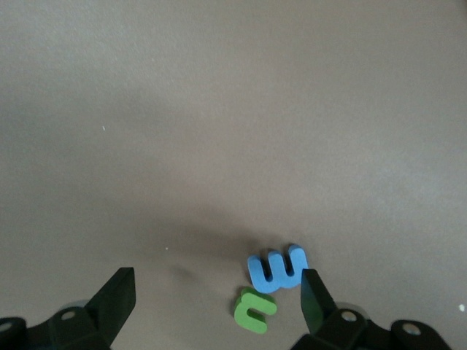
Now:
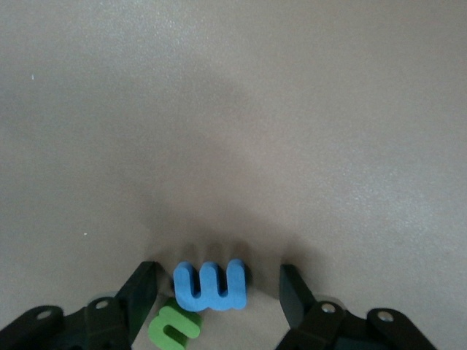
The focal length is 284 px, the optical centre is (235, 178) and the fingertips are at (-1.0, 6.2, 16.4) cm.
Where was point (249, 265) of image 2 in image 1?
[306, 247]
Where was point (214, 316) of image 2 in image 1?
[286, 293]
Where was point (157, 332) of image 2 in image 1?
[242, 316]
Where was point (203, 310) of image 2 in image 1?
[277, 290]
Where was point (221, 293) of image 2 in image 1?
[289, 273]
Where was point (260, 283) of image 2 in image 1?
[317, 260]
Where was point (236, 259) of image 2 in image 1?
[295, 245]
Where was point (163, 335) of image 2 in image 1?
[247, 317]
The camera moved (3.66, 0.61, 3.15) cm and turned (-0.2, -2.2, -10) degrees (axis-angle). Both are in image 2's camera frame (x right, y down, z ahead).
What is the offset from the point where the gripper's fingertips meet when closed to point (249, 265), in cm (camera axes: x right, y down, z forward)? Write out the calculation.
Same point in image 1: (306, 247)
Lens distortion: small
With the camera's turn undone = (306, 247) rotated by (0.2, 2.2, 10) degrees = (304, 259)
Shift in x = 304 - 249 = 55 px
Pixels from centre = 304 - 235 = 69 px
Depth = (focal length * move right - pixels from centre * move ahead) / shift = (284 * 3.66 - 69 * 3.15) / 55 = (1039.44 - 217.35) / 55 = 822.09 / 55 = 14.9 cm
Right of the camera = (x - centre x) * depth / focal length = (249 - 235) * 14.9 / 284 = 0.7 cm
Down from the camera = (y - centre y) * depth / focal length = (265 - 178) * 14.9 / 284 = 4.6 cm
Offset = (right, down, depth) - fingertips = (0.7, 4.6, 14.9) - (-1.0, 6.2, 16.4) = (1.7, -1.6, -1.5) cm
Between the fingers? maybe
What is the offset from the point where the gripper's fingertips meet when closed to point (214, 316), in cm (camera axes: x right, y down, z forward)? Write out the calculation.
Same point in image 1: (286, 293)
Lens distortion: small
With the camera's turn undone = (286, 293) rotated by (0.2, 2.2, 10) degrees = (276, 301)
Shift in x = 276 - 214 = 62 px
Pixels from centre = 276 - 235 = 41 px
Depth = (focal length * move right - pixels from centre * move ahead) / shift = (284 * 3.66 - 41 * 3.15) / 62 = (1039.44 - 129.15) / 62 = 910.29 / 62 = 14.7 cm
Right of the camera = (x - centre x) * depth / focal length = (214 - 235) * 14.7 / 284 = -1.1 cm
Down from the camera = (y - centre y) * depth / focal length = (316 - 178) * 14.7 / 284 = 7.1 cm
Offset = (right, down, depth) - fingertips = (-1.1, 7.1, 14.7) - (-1.0, 6.2, 16.4) = (-0.1, 0.9, -1.7) cm
Between the fingers? yes
